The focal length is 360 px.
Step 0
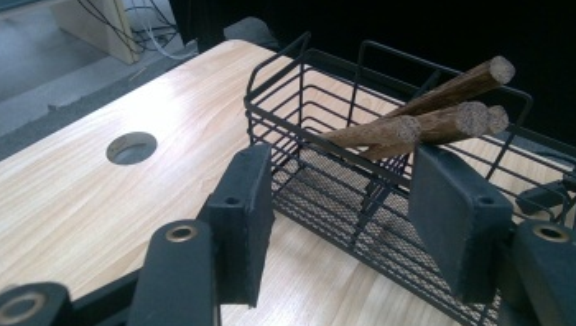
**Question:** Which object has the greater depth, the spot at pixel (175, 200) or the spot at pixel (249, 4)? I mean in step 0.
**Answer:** spot at pixel (249, 4)

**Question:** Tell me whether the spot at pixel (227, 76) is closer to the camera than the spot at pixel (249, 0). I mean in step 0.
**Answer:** Yep

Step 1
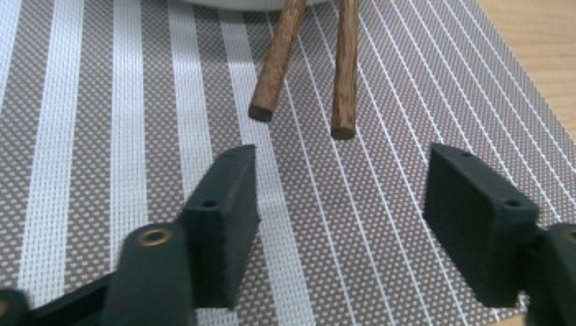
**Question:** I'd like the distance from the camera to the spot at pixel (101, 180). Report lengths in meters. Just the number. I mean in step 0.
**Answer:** 0.346

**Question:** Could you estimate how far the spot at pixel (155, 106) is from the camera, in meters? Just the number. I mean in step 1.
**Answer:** 0.137

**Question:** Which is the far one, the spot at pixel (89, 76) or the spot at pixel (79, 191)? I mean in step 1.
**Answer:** spot at pixel (89, 76)

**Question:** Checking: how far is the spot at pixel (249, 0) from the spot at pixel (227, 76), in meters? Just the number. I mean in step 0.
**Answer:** 1.173

